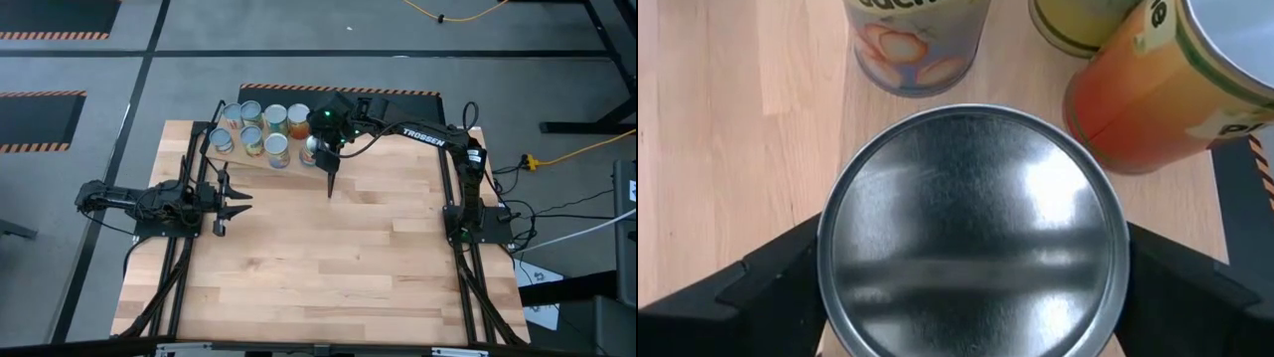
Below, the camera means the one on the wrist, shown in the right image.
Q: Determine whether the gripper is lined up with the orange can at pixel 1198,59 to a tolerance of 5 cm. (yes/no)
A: no
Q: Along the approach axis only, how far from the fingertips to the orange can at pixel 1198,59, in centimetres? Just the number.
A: 3.0
